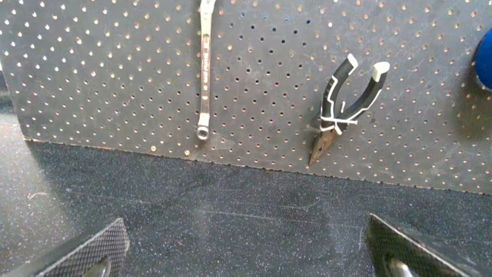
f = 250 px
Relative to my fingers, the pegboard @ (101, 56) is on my left.
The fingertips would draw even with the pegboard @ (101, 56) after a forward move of 0.26 meters.
